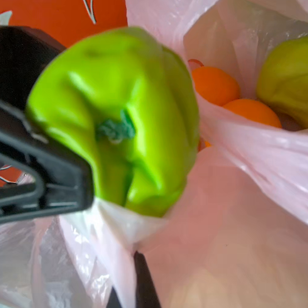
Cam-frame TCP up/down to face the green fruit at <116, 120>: up
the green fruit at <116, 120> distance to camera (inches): 3
